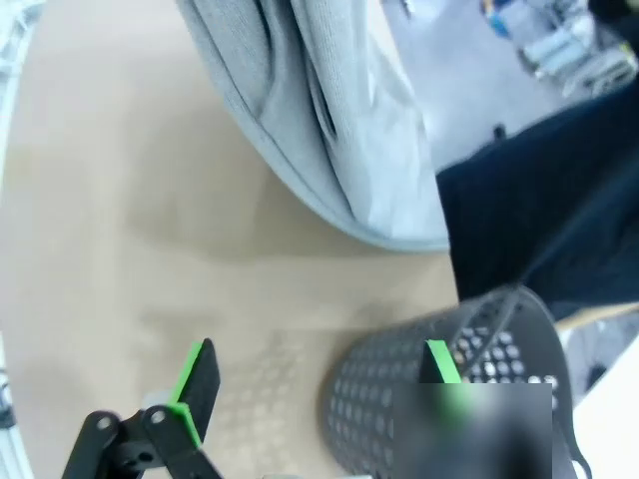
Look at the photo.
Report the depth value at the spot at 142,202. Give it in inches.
14.1 inches

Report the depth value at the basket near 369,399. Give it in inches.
11.5 inches

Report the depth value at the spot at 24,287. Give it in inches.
11.2 inches

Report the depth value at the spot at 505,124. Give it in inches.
85.1 inches

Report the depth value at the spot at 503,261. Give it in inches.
19.9 inches

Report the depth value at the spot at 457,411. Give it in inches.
3.5 inches

